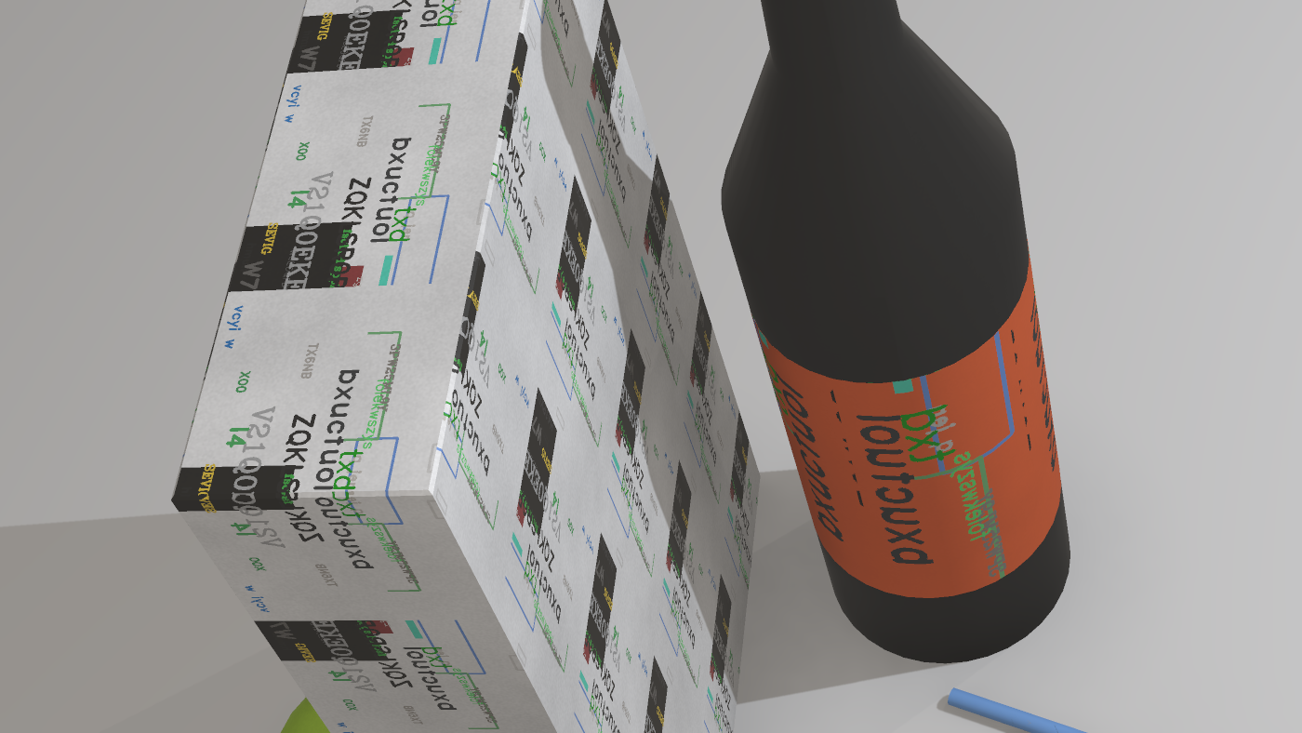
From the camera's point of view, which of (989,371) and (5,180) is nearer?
(989,371)

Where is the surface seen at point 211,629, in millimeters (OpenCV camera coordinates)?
(-147, 88, 803)

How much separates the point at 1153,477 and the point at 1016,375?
0.138 meters

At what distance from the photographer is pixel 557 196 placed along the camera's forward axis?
56.3 centimetres

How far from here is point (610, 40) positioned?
2.021 feet

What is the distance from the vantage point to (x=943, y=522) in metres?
0.672

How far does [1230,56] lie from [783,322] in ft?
1.025

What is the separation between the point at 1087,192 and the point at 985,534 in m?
0.193

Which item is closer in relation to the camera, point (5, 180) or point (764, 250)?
point (764, 250)

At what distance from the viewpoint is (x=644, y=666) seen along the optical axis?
0.631 meters

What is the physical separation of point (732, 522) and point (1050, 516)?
0.100 metres

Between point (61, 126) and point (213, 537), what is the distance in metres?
0.509

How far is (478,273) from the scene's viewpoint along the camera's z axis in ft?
1.648

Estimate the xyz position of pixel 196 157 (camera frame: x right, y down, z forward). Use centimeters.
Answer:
(-17.7, -8.2, 93.6)

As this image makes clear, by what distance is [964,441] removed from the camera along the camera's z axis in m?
0.645

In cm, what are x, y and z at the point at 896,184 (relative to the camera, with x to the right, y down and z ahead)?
(5.9, -4.4, 57.5)

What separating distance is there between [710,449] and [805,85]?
18.1 cm

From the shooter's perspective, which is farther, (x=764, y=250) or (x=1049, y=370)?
(x=1049, y=370)

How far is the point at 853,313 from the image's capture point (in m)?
0.596

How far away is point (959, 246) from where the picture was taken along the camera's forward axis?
58.8 cm

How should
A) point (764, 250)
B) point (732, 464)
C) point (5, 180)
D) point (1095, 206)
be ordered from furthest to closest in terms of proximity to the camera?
point (5, 180), point (1095, 206), point (732, 464), point (764, 250)

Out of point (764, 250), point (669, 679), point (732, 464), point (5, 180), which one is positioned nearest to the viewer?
point (764, 250)

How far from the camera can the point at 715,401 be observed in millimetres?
727
